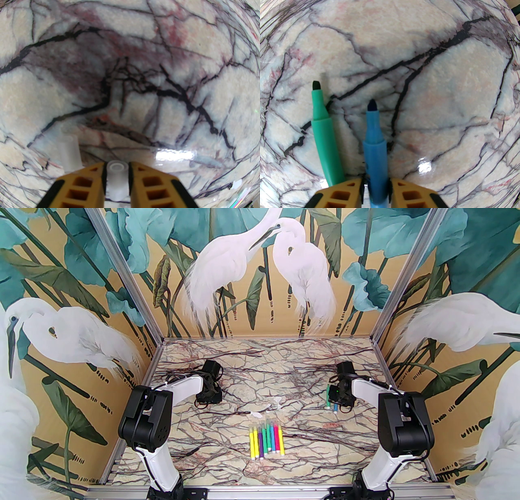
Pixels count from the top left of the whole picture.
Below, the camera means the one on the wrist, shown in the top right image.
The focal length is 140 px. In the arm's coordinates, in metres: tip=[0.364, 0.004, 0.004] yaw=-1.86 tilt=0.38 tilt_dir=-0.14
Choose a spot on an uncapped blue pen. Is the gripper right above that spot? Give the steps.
Uncapped blue pen: at (374, 150)
Going straight down, the gripper lands at: (380, 172)
Gap right in the picture ≈ -0.003 m
Gap up in the picture ≈ 0.024 m
Picture right, in the arm's axes = (cos(yaw), sin(yaw)) = (cos(-1.86), sin(-1.86)) = (-0.285, -0.958)
Picture up, in the arm's axes = (-sin(yaw), cos(yaw)) = (0.958, -0.285)
Move = gap right · picture right + gap up · picture up = -0.003 · (-0.285, -0.958) + 0.024 · (0.958, -0.285) = (0.024, -0.004) m
Target = tip + move = (0.364, 0.004) + (0.024, -0.004) = (0.388, 0.000) m
Distance to move = √(0.024² + (-0.004)²) = 0.024 m
Lined up (within 0.02 m)? 0.024 ≥ 0.02, so no
